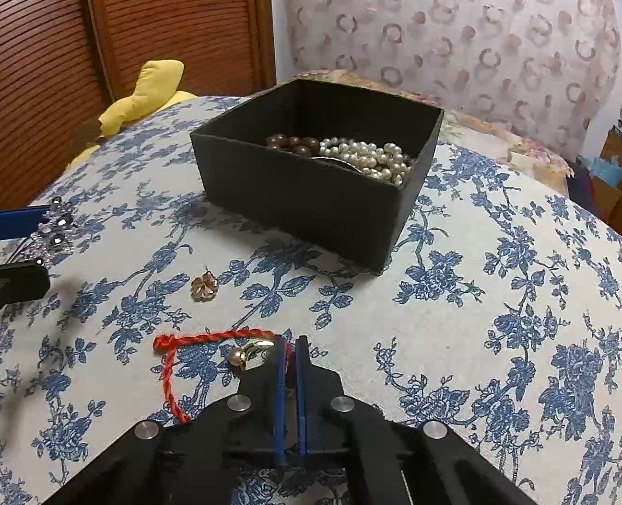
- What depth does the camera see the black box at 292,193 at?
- 15.2 centimeters
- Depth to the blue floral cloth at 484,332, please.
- 13.3 centimeters
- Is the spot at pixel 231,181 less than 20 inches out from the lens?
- yes
